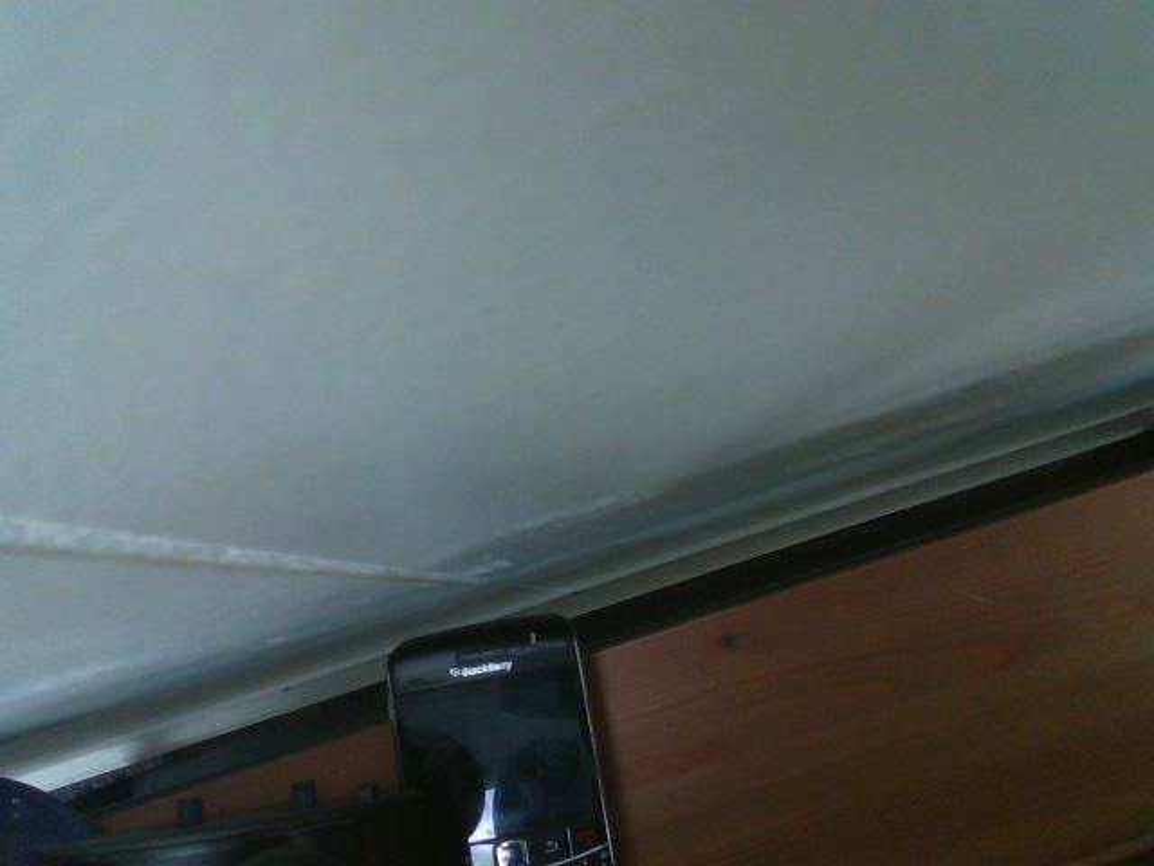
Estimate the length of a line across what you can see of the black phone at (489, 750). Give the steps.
Actual span ≈ 5.8 cm
Opposite edges: (401, 766), (589, 733)
Apparent span = √((589 − 401)² + (766 − 733)²) = 191 px
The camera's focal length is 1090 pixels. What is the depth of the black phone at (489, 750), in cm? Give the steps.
Distance from the camera = focal length × actual span ÷ apparent span = 1090 × 5.8 ÷ 191 = 33.1 cm
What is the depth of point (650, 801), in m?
0.34
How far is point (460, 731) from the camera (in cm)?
33.7
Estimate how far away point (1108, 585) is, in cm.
35.1
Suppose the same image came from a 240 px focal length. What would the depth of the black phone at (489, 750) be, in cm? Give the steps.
Distance from the camera = focal length × actual span ÷ apparent span = 240 × 5.8 ÷ 191 = 7.3 cm
